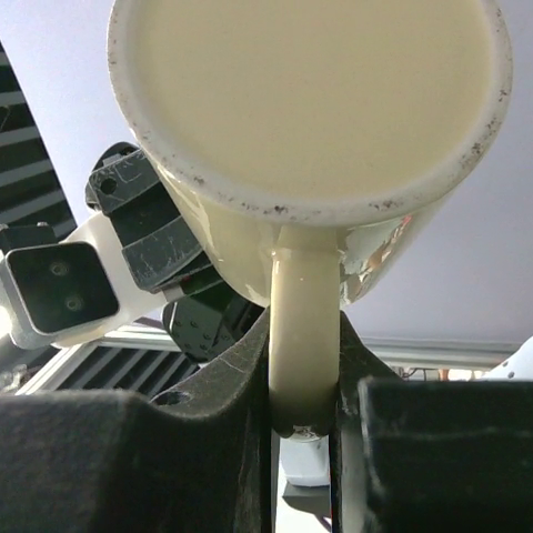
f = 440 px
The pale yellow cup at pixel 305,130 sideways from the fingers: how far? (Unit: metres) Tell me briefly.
Something like 0.002 m left.
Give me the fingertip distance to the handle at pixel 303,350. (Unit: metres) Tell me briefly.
Distance is 0.053 m.
